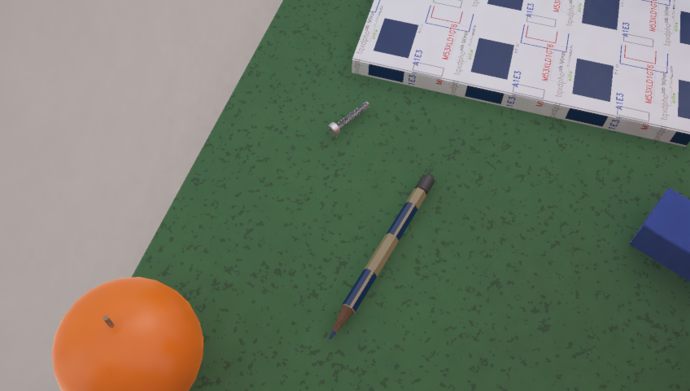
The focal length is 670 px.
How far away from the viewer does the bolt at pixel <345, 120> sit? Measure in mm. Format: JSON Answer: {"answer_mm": 464}
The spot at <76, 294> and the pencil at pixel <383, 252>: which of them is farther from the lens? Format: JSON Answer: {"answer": "spot at <76, 294>"}
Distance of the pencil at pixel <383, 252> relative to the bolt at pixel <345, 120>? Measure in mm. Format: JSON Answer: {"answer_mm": 104}
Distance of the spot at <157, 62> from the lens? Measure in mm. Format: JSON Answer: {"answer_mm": 932}
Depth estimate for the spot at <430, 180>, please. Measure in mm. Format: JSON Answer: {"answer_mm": 438}
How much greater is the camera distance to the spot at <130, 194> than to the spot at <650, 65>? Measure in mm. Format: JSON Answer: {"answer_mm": 480}
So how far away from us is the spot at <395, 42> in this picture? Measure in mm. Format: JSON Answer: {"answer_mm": 493}
